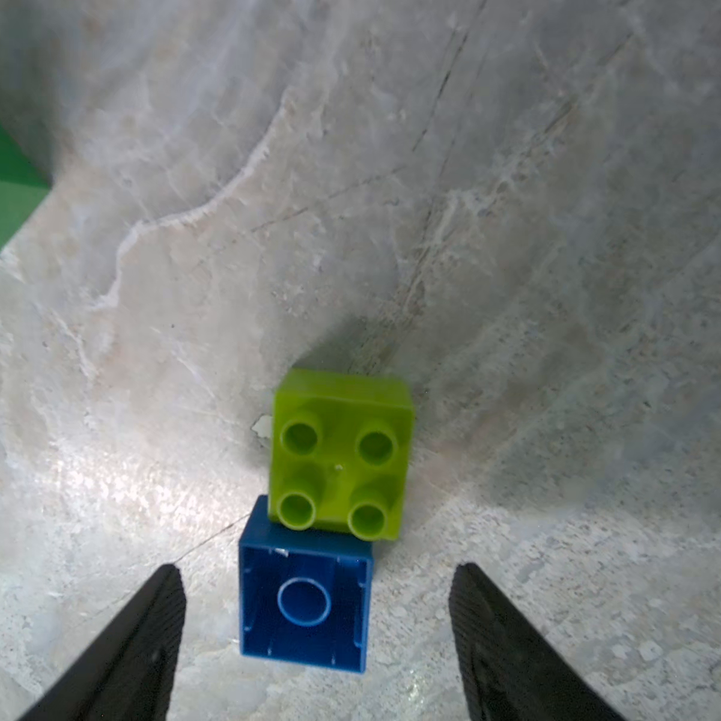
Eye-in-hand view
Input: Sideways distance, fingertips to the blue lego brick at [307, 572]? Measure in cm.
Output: 0.1 cm to the left
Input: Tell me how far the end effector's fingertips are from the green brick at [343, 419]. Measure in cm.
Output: Approx. 3.9 cm
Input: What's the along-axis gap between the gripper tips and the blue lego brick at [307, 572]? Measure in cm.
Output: Approx. 0.5 cm
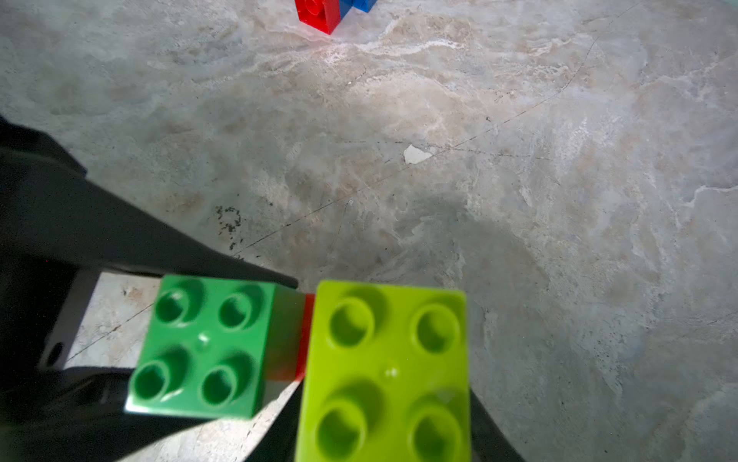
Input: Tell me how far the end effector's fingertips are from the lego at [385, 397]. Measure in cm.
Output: Approx. 5.2 cm
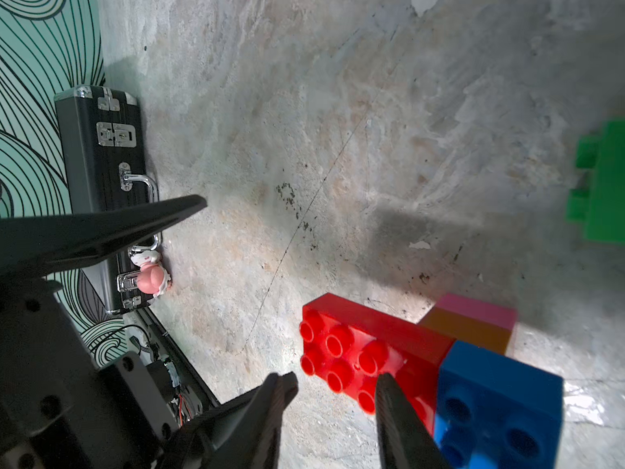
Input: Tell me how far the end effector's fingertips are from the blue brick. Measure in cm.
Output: Approx. 5.2 cm
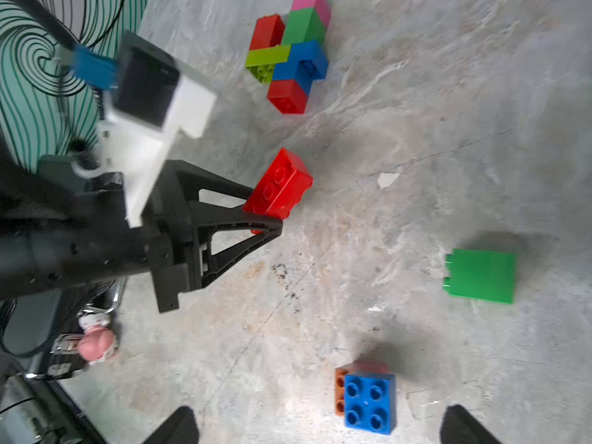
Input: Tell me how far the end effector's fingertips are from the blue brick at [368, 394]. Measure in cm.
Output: Approx. 11.7 cm
